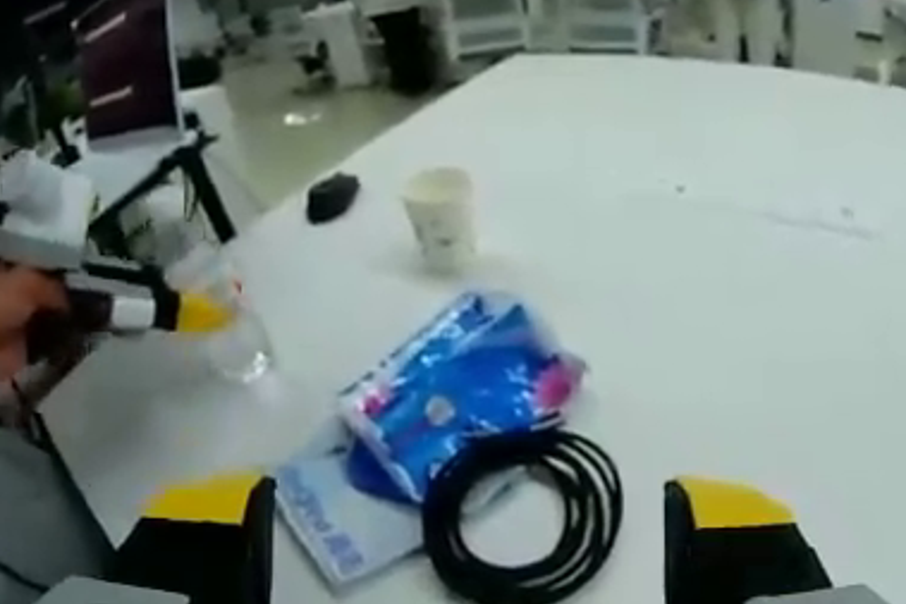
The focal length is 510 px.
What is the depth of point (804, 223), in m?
0.43
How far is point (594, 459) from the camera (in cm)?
26.5
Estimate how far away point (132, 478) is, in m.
0.32
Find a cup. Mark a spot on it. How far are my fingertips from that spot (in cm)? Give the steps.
Where the fingertips would meet: at (499, 451), depth ≈ 12.8 cm
Cup: at (441, 208), depth ≈ 43.8 cm
Forward = object depth - fingertip depth = 43.8 - 12.8 = 31.0 cm
Right of the fingertips ≈ -2.5 cm
Down from the fingertips ≈ -8.7 cm
Distance = √(forward² + right² + down²) = √(31.0² + (-2.5)² + (-8.7)²) = 32.3 cm
